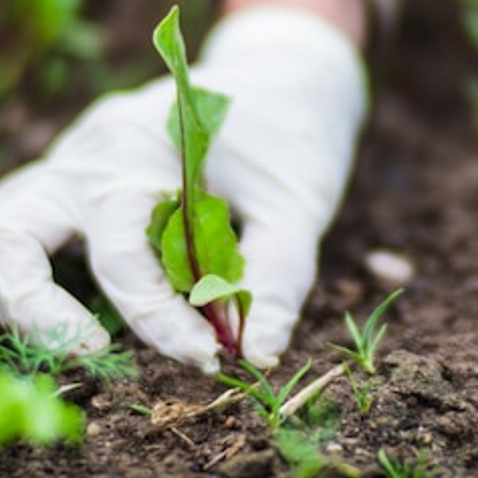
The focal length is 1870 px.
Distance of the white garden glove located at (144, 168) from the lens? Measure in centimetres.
58.2 centimetres
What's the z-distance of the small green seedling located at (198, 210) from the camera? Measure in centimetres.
54.3 centimetres
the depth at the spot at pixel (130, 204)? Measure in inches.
22.4 inches
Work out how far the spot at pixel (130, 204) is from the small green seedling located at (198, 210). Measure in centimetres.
3.5 centimetres
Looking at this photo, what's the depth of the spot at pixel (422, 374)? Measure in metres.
0.548 metres
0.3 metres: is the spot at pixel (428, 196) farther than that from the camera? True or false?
true
